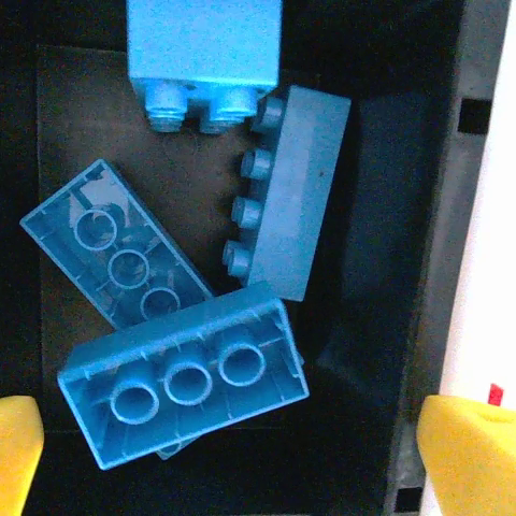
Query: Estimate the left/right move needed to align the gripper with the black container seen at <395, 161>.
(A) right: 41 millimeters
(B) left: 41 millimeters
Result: A
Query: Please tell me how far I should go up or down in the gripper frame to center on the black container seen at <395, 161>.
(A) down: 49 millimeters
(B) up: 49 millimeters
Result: B
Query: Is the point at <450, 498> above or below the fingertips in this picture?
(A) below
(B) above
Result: A
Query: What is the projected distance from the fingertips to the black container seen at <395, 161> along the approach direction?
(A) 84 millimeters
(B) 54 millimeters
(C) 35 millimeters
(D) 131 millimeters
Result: C
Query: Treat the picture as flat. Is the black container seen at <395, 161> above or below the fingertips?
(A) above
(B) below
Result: A
